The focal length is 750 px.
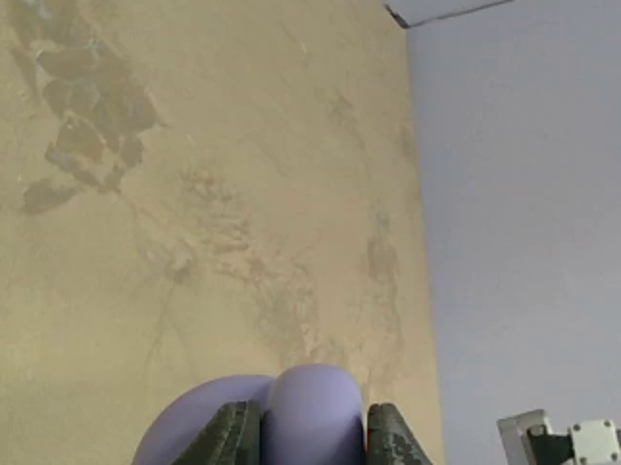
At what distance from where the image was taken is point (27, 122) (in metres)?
0.33

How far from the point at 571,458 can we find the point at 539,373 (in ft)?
1.66

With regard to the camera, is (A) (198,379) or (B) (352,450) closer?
(B) (352,450)

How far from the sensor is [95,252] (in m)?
0.35

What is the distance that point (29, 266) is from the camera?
1.028ft

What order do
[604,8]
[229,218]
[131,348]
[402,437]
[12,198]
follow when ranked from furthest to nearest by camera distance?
[604,8], [229,218], [131,348], [12,198], [402,437]

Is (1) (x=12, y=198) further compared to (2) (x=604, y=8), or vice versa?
(2) (x=604, y=8)

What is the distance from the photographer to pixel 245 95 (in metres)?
0.51

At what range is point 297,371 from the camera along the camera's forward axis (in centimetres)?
14.6

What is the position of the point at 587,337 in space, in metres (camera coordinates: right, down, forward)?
(0.297, 0.112, 0.778)

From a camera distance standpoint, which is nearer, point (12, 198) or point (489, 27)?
point (12, 198)

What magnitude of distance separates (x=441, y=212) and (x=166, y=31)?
0.50m

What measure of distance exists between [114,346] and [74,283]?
0.121 feet

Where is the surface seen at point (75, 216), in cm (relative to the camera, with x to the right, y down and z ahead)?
(-10.5, -0.7, 34.4)

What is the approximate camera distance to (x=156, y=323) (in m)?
0.38

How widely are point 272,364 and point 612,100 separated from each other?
0.54m

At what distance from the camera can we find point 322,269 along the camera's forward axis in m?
0.58

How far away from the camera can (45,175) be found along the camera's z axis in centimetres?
33.1

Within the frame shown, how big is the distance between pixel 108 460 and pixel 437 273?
22.94 inches

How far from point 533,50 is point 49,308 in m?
0.71

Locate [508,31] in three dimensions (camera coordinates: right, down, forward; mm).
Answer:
(234, -235, 888)

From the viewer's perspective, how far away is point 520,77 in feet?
2.85

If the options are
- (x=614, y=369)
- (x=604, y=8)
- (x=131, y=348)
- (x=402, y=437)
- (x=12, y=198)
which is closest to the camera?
(x=402, y=437)
